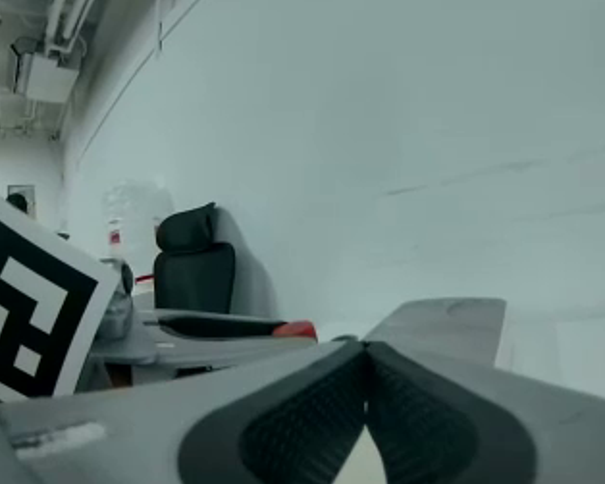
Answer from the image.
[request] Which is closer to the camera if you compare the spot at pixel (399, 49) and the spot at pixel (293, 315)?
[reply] the spot at pixel (399, 49)
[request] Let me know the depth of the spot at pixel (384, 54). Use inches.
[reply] 22.9 in
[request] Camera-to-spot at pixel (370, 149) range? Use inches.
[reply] 25.6 in
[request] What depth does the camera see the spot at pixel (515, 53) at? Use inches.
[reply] 15.5 in
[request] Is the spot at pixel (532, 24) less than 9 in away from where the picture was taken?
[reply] no
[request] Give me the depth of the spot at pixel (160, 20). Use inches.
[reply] 54.5 in
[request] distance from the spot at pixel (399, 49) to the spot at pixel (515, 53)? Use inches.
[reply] 10.5 in
